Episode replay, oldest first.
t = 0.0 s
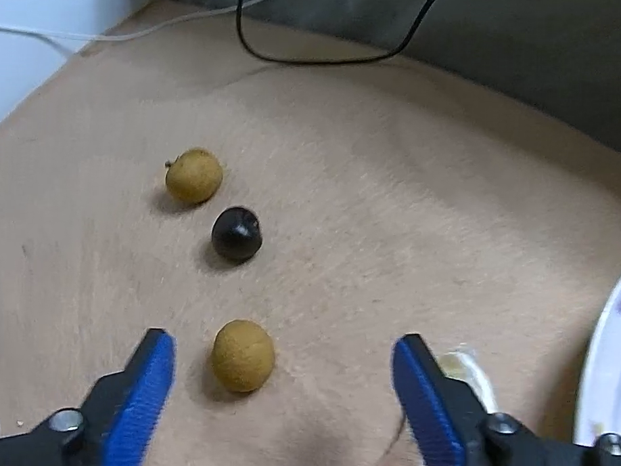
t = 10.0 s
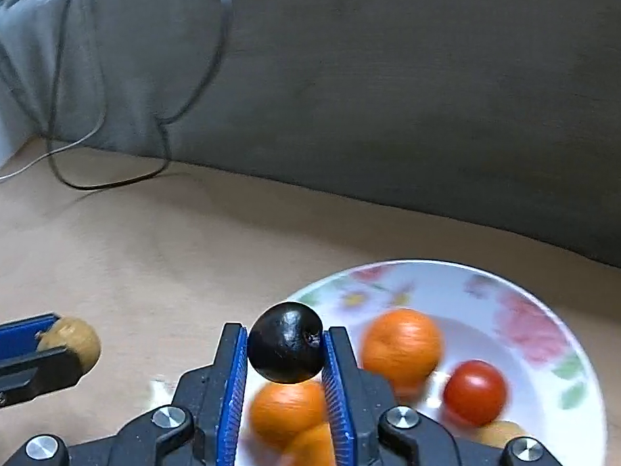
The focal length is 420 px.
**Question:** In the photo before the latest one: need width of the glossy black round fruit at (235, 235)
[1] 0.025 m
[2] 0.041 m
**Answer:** 1

